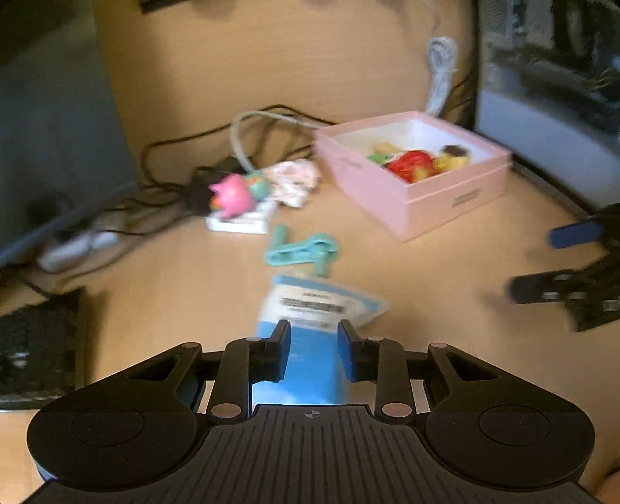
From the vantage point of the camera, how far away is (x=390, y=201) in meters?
0.285

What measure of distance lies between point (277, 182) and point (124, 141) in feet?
0.616

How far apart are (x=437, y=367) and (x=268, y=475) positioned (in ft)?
0.194

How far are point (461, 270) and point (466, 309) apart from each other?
0.158ft

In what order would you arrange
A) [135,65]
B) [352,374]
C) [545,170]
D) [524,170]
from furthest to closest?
[524,170], [545,170], [135,65], [352,374]

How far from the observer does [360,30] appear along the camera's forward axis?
348 mm

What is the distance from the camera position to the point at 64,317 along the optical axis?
213 millimetres

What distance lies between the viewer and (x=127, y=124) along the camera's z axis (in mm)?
323

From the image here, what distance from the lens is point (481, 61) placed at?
0.340 meters

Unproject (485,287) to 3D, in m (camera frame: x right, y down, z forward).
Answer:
(0.167, 0.027, 0.242)

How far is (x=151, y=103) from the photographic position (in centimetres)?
32.1

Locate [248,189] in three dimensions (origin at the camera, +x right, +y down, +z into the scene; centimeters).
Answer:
(-7.3, -8.1, 33.2)

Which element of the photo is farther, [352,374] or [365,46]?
[365,46]

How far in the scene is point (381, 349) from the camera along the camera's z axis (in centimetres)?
9.5

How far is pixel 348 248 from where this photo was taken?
0.300 m

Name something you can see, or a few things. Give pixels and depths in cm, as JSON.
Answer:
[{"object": "box", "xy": [419, 194], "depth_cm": 26.0}, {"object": "teal clip", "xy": [306, 250], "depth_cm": 27.7}]

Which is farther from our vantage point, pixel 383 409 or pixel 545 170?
pixel 545 170

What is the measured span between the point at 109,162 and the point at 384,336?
12.18 inches
